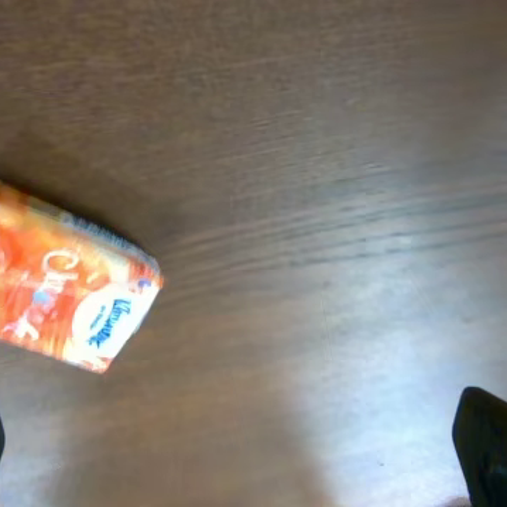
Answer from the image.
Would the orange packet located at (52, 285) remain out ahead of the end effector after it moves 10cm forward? no
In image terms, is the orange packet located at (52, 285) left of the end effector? yes
